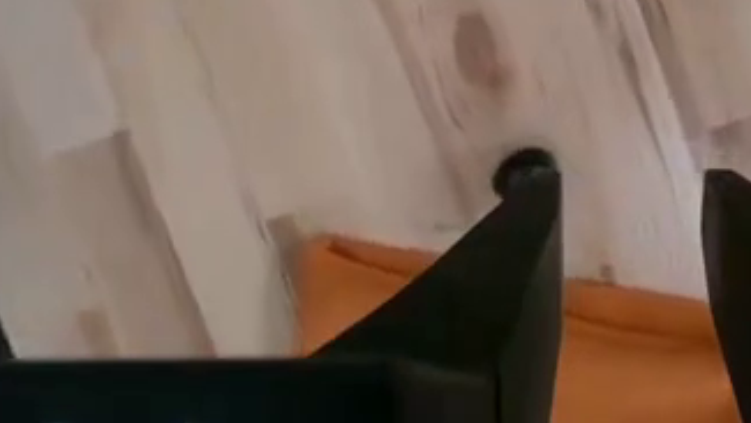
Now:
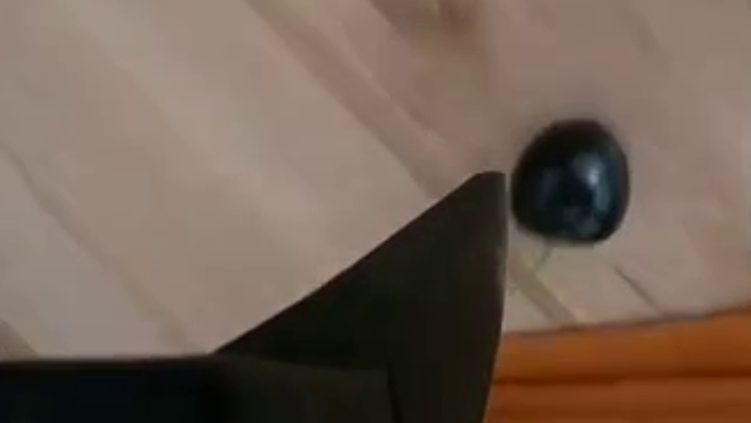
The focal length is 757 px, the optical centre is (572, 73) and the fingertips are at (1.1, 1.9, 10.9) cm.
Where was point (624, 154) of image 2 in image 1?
[558, 173]
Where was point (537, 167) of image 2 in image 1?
[511, 168]
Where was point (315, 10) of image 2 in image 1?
[423, 49]
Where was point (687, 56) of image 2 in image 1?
[605, 136]
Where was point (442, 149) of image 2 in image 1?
[462, 144]
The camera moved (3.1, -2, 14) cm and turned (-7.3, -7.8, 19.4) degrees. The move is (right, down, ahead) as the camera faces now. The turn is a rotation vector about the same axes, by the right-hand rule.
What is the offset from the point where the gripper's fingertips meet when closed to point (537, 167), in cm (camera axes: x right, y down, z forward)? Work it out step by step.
In image 1: (511, 168)
Lens distortion: small
Corrected for the turn = (511, 168) rotated by (7.3, 7.8, -19.4) degrees = (631, 70)
Disparity in y = 70 - 167 = -97 px
Pixels from centre = 70 - 73 = -3 px
Depth = (focal length · move down - pixels from centre · move ahead) / disparity = (757 · (-2) - (-3) · 14) / (-97) = (-1514 - (-42)) / (-97) = -1472 / (-97) = 15.2 cm
Right of the camera = (x - centre x) · depth / focal length = (537 - 572) · 15.2 / 757 = -0.7 cm
Down from the camera = (y - centre y) · depth / focal length = (167 - 73) · 15.2 / 757 = 1.9 cm
Offset = (right, down, depth) - fingertips = (-0.7, 1.9, 15.2) - (1.1, 1.9, 10.9) = (-1.8, 0.0, 4.3) cm
Would the fingertips close on that exact spot? no
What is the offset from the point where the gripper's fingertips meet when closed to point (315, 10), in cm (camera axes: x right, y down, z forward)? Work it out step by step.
In image 1: (423, 49)
Lens distortion: small
Corrected for the turn = (423, 49) rotated by (7.3, 7.8, -19.4) degrees = (510, -12)
Disparity in x = 510 - 315 = 195 px
Pixels from centre = 510 - 572 = -62 px
Depth = (focal length · move right - pixels from centre · move ahead) / disparity = (757 · 3.1 - (-62) · 14) / 195 = (2346.7 - (-868)) / 195 = 3214.7 / 195 = 16.5 cm
Right of the camera = (x - centre x) · depth / focal length = (315 - 572) · 16.5 / 757 = -5.6 cm
Down from the camera = (y - centre y) · depth / focal length = (10 - 73) · 16.5 / 757 = -1.4 cm
Offset = (right, down, depth) - fingertips = (-5.6, -1.4, 16.5) - (1.1, 1.9, 10.9) = (-6.7, -3.3, 5.6) cm
Would the fingertips close on that exact spot? no
